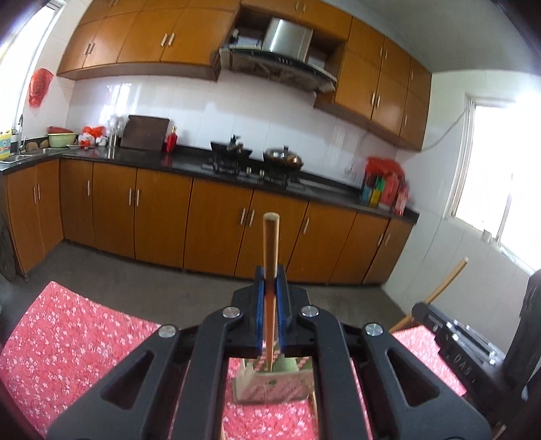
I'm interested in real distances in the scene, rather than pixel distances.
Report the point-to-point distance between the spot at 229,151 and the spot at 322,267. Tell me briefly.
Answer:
Roughly 113cm in a straight line.
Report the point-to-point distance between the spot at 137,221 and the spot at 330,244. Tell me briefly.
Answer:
Roughly 140cm in a straight line.
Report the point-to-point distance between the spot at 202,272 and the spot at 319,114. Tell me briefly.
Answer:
Roughly 169cm in a straight line.
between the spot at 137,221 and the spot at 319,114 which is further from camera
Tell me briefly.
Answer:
I think the spot at 319,114.
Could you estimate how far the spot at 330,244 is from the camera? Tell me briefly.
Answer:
153cm.
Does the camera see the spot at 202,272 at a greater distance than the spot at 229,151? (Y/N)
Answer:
Y
